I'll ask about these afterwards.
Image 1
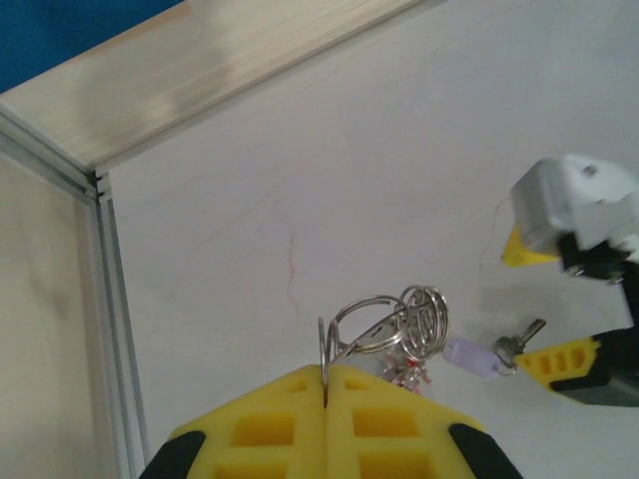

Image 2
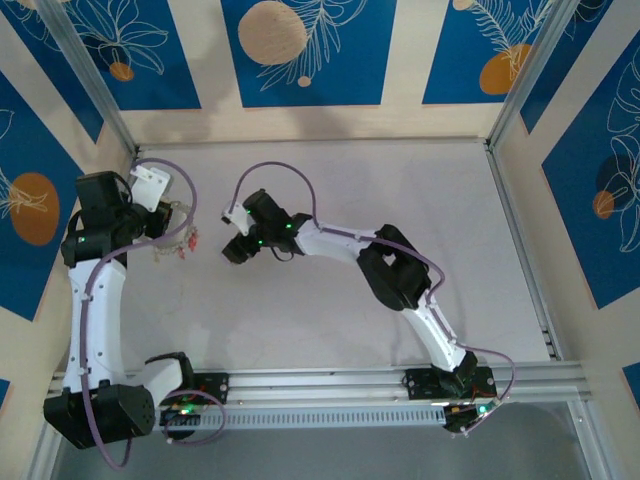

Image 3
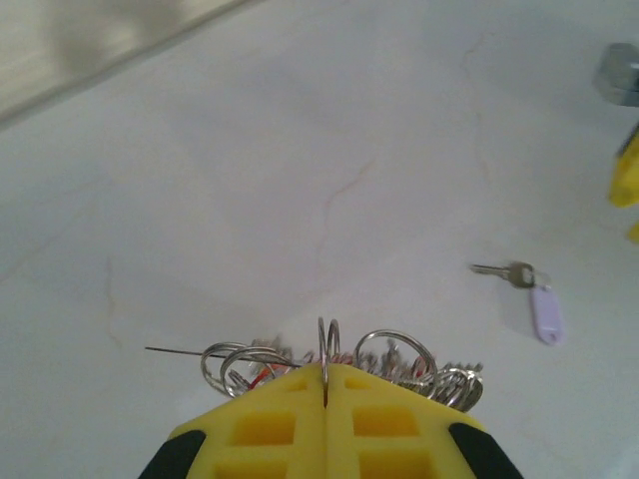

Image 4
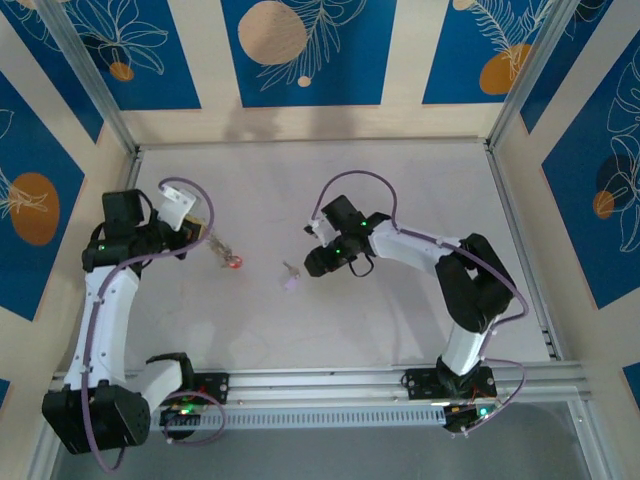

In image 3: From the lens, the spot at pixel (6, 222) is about 383 mm away.
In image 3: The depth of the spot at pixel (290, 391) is 77 mm.
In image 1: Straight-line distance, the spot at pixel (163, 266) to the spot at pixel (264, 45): 312 mm.
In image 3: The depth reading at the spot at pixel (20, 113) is 451 mm.
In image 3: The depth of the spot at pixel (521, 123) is 406 mm.
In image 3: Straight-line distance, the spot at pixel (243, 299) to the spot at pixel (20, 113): 362 mm.
